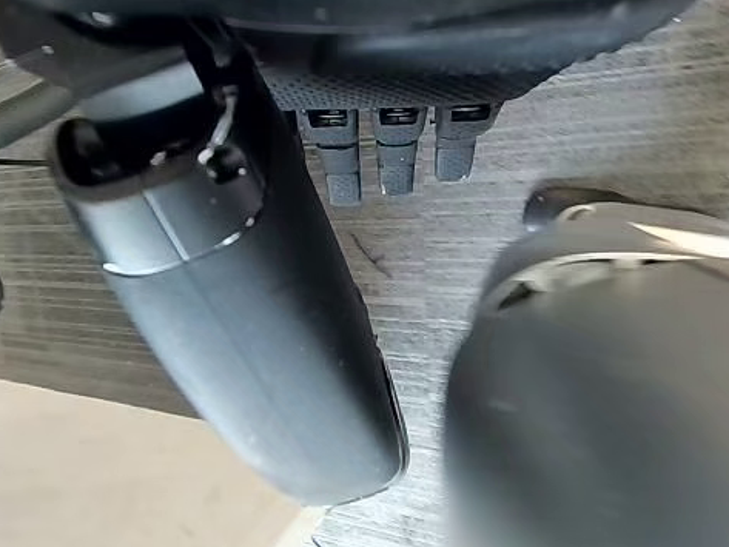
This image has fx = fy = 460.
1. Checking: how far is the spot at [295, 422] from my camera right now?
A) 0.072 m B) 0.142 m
A)
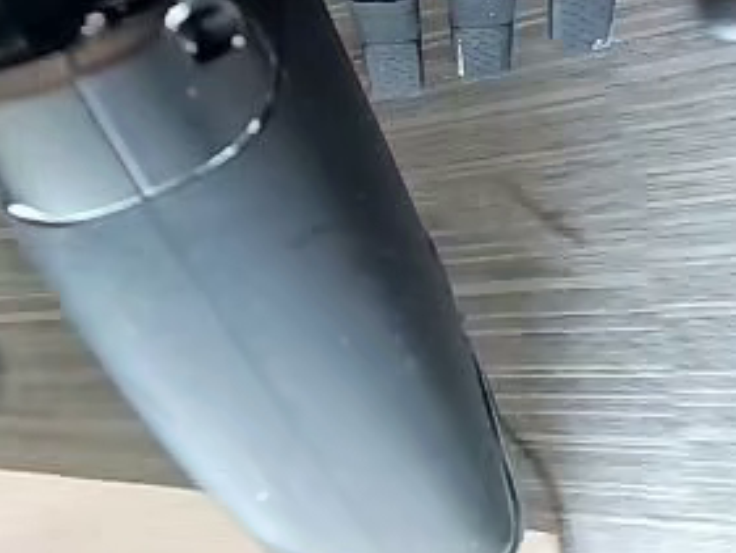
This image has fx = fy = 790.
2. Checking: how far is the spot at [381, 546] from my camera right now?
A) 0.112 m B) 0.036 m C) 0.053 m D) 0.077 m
D)
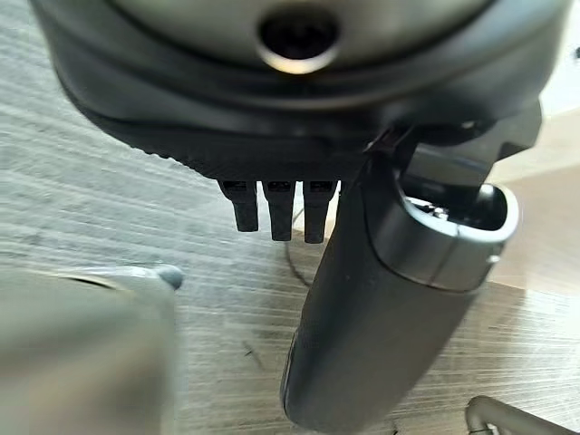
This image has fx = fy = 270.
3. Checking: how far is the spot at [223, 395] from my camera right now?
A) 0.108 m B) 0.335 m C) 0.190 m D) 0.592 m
D)
